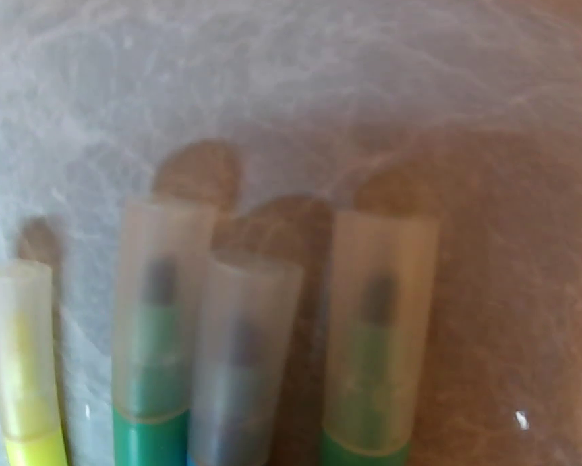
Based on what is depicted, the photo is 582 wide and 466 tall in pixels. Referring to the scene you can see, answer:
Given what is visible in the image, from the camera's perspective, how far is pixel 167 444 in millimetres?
69

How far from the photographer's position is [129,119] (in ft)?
0.25

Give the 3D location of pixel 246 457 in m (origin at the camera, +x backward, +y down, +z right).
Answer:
(-0.068, 0.036, -0.008)

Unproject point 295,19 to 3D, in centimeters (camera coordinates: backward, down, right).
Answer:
(-6.9, -3.6, 0.0)

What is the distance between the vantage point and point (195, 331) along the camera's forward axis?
0.229ft

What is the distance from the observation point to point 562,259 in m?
0.07

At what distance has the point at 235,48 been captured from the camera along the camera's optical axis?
0.07 metres

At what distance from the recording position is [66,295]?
3.22 inches

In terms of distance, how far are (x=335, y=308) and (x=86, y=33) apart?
0.232 feet

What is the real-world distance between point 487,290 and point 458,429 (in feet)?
0.09

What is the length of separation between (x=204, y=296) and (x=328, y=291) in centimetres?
2.0

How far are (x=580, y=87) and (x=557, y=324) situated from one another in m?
0.04

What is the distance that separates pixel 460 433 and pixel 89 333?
74 mm

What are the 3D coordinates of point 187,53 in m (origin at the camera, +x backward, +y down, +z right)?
(-0.072, -0.032, -0.018)

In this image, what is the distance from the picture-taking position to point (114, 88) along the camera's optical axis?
7.5 cm

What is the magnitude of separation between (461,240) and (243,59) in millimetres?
46

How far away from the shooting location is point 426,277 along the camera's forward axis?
63mm

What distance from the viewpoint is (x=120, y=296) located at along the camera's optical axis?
73 mm
